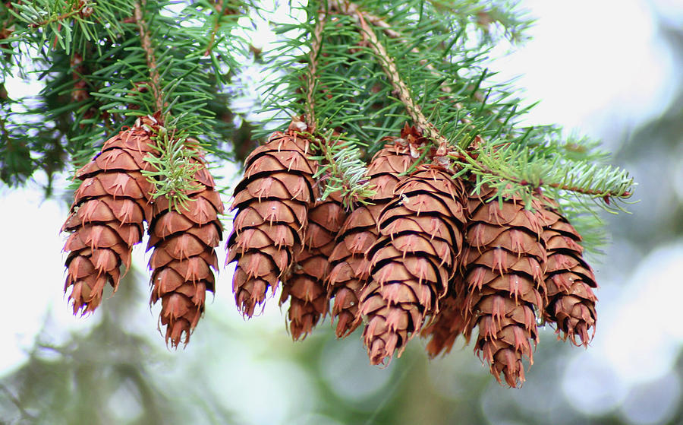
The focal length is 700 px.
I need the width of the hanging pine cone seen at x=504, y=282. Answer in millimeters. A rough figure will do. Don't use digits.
twenty-nine millimetres
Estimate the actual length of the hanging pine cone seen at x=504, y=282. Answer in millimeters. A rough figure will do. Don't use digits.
seventy-three millimetres
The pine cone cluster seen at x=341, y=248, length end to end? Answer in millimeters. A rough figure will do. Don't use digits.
two hundred two millimetres
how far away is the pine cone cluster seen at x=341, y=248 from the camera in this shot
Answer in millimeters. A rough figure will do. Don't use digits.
two hundred seventy-three millimetres
